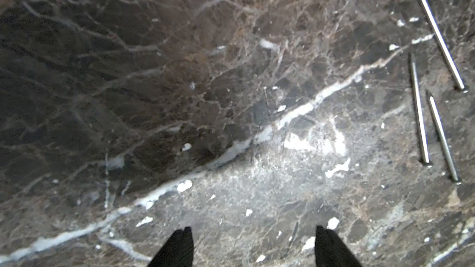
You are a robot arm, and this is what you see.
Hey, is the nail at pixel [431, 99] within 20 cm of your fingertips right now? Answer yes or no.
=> Yes
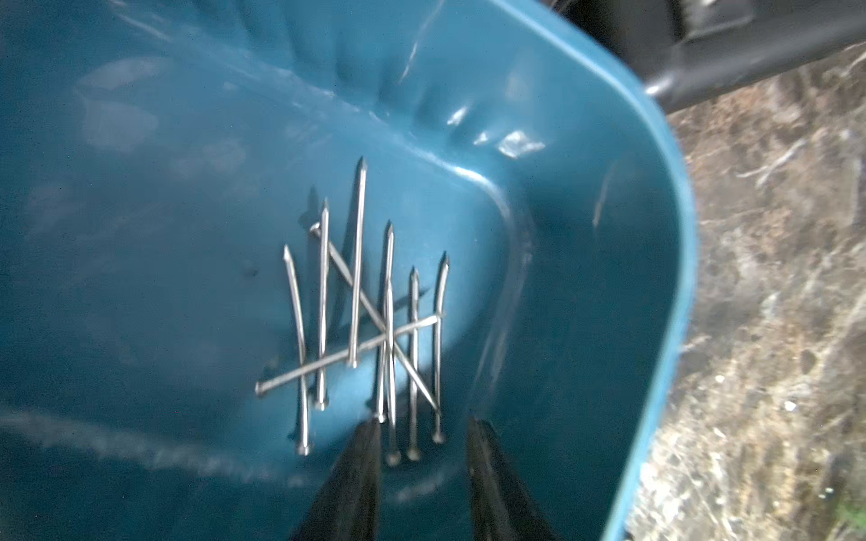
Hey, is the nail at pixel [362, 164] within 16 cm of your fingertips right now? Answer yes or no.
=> Yes
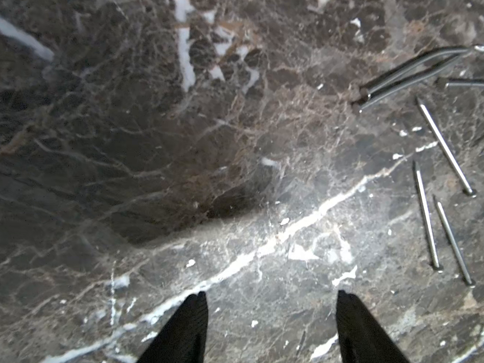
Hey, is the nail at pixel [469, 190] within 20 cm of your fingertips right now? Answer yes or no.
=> Yes
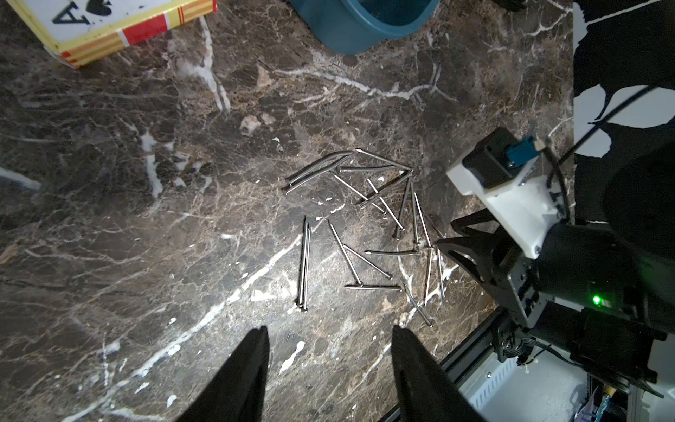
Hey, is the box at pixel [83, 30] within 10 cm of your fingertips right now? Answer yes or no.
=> No
